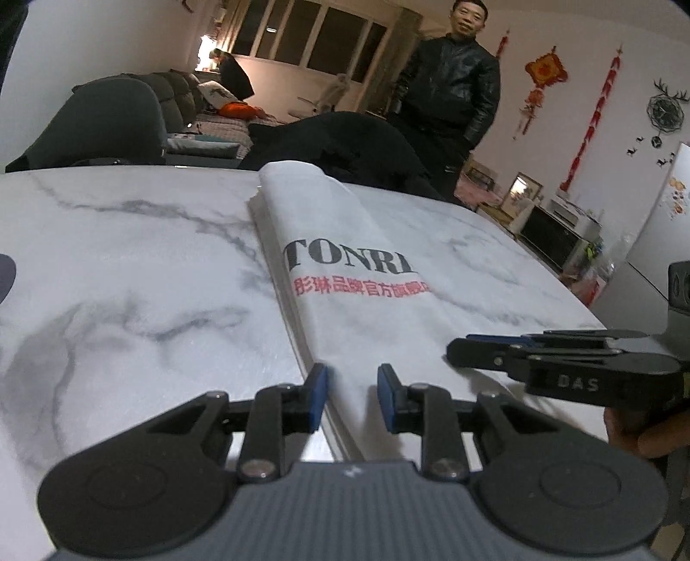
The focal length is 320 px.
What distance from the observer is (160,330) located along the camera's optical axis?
0.550ft

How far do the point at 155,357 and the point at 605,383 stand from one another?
231mm

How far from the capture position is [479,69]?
1.126 meters

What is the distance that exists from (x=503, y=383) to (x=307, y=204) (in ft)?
0.721

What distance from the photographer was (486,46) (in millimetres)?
2495

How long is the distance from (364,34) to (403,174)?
14.497 ft

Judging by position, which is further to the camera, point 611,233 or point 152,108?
point 611,233

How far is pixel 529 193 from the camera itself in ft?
7.643

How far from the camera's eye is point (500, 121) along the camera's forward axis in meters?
2.539

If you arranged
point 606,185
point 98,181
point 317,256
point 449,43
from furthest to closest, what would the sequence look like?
point 606,185
point 449,43
point 98,181
point 317,256

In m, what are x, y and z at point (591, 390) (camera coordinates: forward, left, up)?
(0.116, -0.112, -0.044)

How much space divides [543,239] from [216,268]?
2.289m

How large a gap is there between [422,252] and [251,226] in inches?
7.76

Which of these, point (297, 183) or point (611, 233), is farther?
point (611, 233)

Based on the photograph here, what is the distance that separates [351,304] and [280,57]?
16.139ft

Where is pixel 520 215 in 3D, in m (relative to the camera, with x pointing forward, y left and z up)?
(2.120, -1.257, 0.609)

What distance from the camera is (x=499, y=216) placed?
2384 mm

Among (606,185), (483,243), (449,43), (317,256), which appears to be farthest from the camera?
(606,185)

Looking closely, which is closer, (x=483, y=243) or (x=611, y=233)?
(x=483, y=243)

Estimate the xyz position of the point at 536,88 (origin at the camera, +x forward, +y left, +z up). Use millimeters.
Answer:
(2103, -1670, 1890)

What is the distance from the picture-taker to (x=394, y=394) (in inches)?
4.42

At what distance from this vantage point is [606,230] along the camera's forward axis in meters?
1.745

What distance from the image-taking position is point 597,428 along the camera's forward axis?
0.214 m
